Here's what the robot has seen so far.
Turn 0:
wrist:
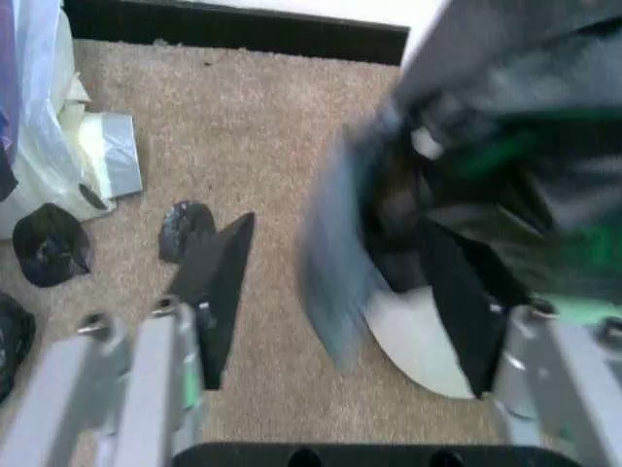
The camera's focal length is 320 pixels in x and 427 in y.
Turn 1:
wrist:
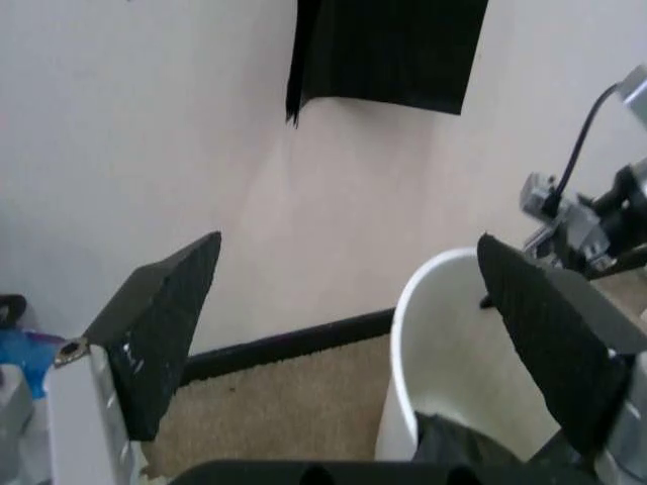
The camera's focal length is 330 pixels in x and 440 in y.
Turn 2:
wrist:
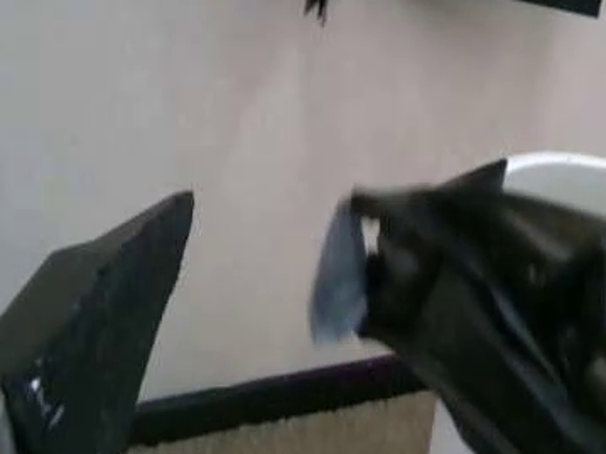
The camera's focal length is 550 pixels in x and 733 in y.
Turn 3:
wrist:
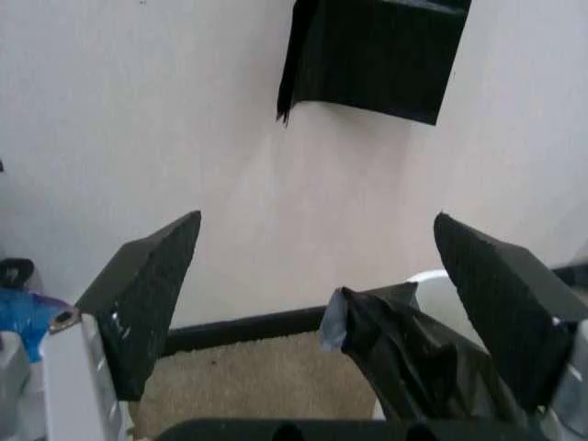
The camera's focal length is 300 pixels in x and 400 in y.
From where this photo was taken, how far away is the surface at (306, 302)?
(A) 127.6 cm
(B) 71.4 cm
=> B
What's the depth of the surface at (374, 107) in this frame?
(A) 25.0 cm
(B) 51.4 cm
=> B
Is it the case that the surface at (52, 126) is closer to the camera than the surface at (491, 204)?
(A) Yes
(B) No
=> A
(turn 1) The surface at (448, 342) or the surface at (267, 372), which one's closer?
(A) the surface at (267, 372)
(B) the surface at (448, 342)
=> B
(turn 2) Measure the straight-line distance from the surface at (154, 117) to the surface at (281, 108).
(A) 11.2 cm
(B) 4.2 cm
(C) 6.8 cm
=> A
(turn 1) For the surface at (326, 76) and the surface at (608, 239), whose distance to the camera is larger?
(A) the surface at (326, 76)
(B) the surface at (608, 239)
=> A
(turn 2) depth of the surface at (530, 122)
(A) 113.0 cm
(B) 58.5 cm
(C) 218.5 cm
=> B
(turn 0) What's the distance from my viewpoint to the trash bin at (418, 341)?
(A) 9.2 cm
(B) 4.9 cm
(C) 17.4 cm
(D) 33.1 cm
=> D
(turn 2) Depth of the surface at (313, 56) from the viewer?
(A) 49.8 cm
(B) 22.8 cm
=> A
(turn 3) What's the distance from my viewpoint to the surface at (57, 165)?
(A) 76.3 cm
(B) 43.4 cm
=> B
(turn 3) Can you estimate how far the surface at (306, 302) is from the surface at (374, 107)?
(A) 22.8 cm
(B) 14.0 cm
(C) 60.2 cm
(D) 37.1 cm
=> D
